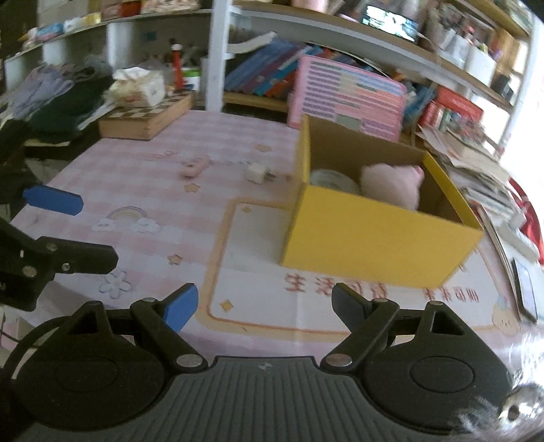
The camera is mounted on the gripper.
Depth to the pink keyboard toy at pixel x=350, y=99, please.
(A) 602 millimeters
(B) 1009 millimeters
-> A
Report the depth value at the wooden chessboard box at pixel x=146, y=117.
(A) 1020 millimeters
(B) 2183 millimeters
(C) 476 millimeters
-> C
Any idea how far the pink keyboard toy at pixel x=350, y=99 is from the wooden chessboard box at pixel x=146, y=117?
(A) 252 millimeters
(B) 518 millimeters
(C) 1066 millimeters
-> B
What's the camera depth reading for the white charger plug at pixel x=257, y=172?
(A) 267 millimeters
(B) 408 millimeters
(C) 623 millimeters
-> B
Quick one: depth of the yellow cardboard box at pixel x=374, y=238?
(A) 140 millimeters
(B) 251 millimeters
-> B
